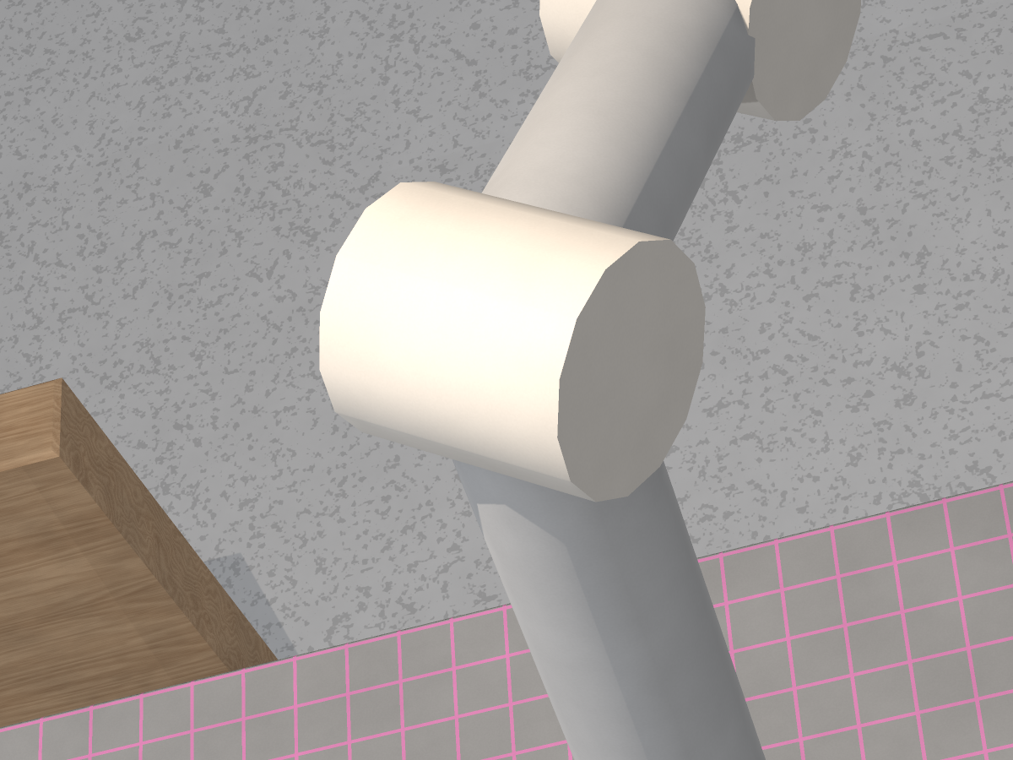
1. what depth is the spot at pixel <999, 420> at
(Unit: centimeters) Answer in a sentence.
I'd estimate 270 cm.
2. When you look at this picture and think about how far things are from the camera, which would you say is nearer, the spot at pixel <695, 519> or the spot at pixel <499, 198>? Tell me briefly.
Looks like the spot at pixel <499, 198>.
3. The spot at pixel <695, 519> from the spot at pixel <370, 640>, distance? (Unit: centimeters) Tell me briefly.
118 cm or so.
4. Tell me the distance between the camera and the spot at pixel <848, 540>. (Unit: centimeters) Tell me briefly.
Close to 152 cm.
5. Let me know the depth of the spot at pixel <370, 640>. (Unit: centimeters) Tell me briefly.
158 cm from the camera.
